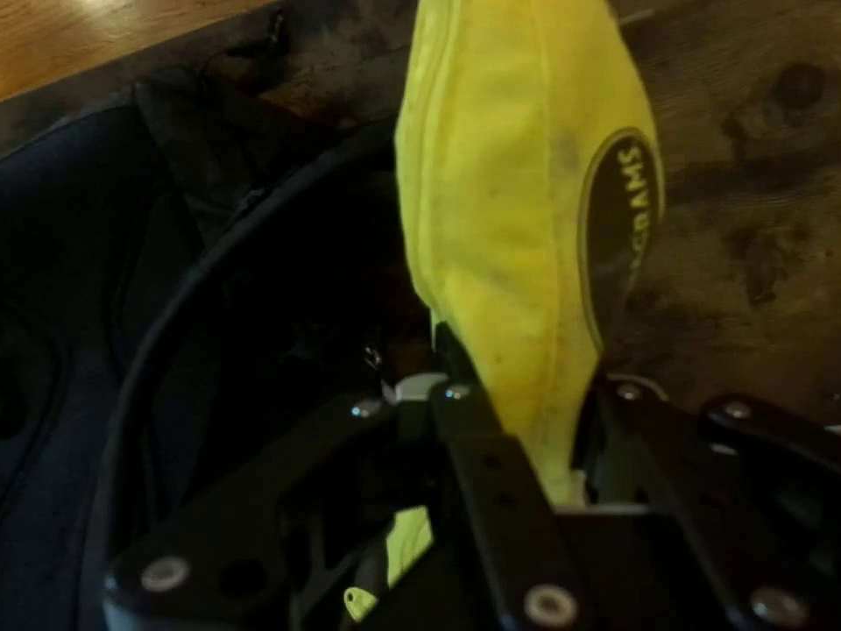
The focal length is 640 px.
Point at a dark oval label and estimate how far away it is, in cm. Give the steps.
Position in the image: (620, 211)
Edge pixels: (598, 347), (634, 129)
Apparent size = √((634 − 598)² + (347 − 129)²) = 221 px
Real size ≈ 4.4 cm
Depth = focal length × real size / apparent size = 640 × 4.4 / 221 = 12.7 cm
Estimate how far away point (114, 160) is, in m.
0.425
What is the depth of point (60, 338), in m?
0.434
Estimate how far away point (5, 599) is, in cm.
34.6
